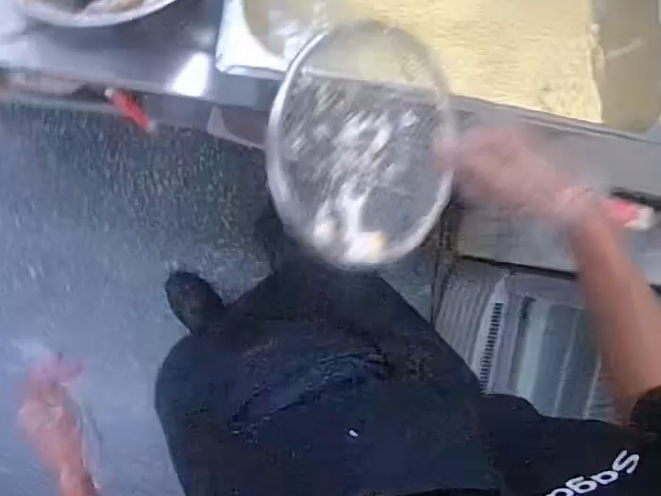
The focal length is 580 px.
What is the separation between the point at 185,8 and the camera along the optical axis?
0.605 meters

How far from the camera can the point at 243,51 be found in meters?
0.458

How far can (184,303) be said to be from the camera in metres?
1.314

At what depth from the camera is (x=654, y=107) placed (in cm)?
67.8

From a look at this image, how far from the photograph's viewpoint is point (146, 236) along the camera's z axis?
128.0cm

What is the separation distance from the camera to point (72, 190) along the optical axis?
4.062 ft

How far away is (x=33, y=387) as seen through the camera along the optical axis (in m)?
0.522

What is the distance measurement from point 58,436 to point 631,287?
524mm

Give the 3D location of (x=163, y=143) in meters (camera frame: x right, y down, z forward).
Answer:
(-0.381, -0.234, 1.278)

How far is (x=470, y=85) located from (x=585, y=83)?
0.617 ft

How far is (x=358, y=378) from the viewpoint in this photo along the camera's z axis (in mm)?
468

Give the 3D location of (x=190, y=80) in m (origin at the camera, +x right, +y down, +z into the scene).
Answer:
(-0.181, -0.213, 0.712)

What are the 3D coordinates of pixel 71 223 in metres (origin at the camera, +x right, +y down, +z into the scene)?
(-0.589, -0.044, 1.232)

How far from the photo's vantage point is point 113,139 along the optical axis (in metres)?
1.246
